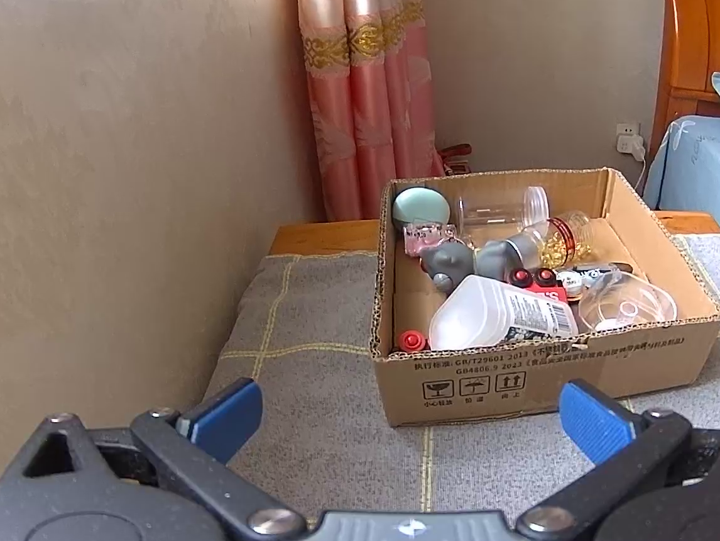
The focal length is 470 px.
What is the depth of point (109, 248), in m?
0.27
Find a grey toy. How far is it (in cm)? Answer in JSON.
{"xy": [453, 260], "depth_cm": 39.1}
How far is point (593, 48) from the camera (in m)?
1.21
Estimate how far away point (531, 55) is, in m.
1.25
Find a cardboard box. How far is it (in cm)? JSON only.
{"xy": [509, 379], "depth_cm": 30.0}
